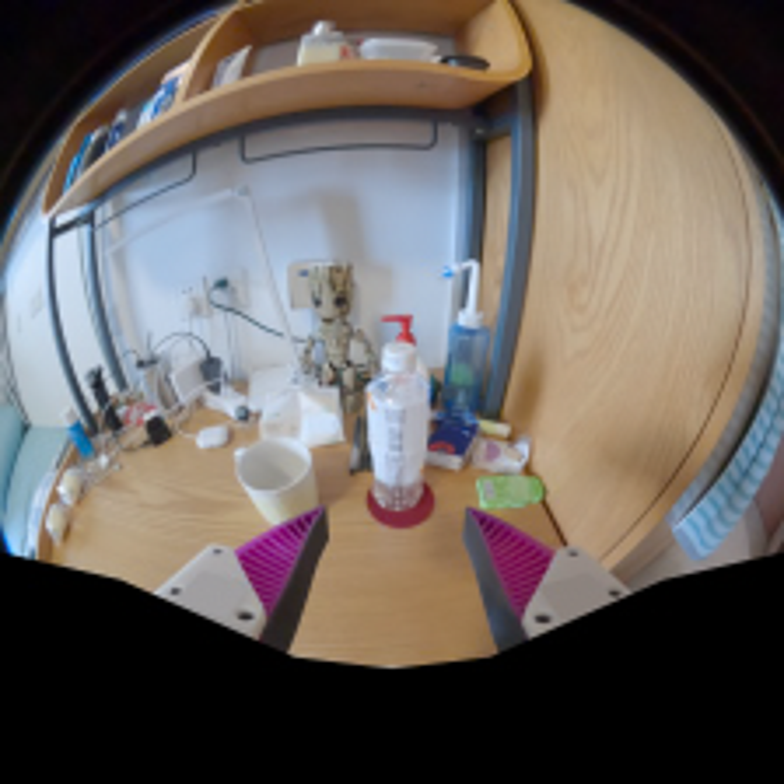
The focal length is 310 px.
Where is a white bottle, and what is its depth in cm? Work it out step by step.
Position in the image: (397, 411)
Edge pixels: (369, 427), (425, 427)
Apparent span = 425 − 369 = 56 px
Physical span ≈ 5.2 cm
Distance from the camera = focal length × physical span / apparent span = 310 × 5.2 / 56 = 28.8 cm
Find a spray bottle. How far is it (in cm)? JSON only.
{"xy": [470, 337], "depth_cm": 43.1}
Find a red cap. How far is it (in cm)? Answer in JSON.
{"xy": [404, 323], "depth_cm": 37.2}
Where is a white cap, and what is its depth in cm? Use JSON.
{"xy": [397, 358], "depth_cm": 25.9}
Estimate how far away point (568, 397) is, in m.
0.31
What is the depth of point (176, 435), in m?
0.46
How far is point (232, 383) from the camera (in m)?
0.61
